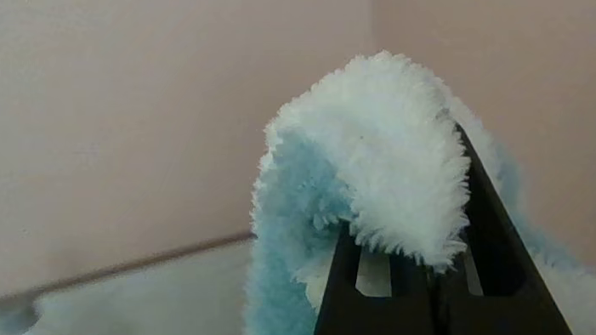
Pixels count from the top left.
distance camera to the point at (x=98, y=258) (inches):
27.1
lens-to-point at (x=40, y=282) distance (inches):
27.0
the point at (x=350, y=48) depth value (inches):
24.0
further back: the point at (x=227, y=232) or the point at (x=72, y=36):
point at (x=227, y=232)
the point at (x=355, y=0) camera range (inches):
23.0
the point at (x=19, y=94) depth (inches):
23.1
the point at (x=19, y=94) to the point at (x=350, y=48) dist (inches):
13.4
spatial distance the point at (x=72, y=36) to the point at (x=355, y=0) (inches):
11.3
